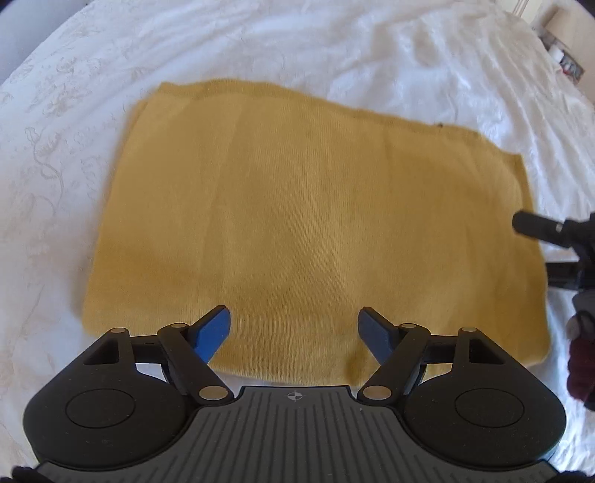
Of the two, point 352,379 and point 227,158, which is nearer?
point 352,379

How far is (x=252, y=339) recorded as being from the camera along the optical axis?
0.150 meters

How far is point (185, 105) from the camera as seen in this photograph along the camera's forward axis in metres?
0.200

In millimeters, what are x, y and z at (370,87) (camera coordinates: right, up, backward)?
(75, 163, -235)

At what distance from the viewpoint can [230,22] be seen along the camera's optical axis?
0.892 feet

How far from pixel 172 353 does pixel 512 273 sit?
23.5cm

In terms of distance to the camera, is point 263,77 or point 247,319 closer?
point 247,319

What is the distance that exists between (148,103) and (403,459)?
11.15 inches

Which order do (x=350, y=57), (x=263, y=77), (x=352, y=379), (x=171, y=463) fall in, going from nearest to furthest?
(x=171, y=463) → (x=352, y=379) → (x=263, y=77) → (x=350, y=57)

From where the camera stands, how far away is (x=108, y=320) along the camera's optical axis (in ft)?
0.467

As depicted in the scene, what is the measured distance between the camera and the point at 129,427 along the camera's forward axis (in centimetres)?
4.3

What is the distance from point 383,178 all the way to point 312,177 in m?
0.052

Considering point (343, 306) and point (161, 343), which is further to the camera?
point (343, 306)

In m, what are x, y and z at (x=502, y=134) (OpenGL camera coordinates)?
(0.248, 0.139, -0.242)

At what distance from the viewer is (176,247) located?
16.2 centimetres

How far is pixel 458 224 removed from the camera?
7.11 inches

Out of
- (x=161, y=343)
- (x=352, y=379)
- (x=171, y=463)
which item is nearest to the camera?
(x=171, y=463)

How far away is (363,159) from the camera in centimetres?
19.2

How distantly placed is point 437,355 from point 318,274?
0.090 m

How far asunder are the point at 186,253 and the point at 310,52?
254 mm

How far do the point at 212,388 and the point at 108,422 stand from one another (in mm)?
29

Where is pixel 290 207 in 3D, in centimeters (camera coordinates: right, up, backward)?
(-0.4, 2.7, -17.4)

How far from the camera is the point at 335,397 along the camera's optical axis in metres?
0.060
